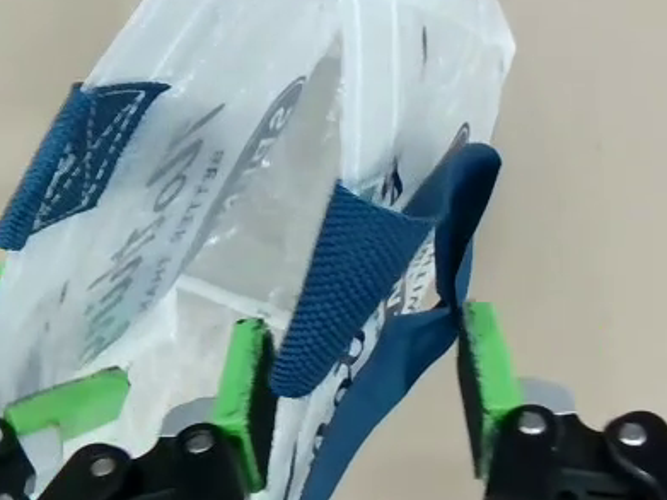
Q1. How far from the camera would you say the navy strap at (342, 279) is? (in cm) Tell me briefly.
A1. Estimated at 13 centimeters.

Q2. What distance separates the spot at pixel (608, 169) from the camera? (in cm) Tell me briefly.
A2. It's about 37 centimeters away.

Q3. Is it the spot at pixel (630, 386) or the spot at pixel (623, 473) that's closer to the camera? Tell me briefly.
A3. The spot at pixel (623, 473) is nearer.

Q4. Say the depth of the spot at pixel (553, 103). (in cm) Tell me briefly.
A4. The depth is 36 centimeters.

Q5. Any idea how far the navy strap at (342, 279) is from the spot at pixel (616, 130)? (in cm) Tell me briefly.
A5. Close to 30 centimeters.

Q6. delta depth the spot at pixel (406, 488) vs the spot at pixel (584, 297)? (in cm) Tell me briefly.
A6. by 7 centimeters

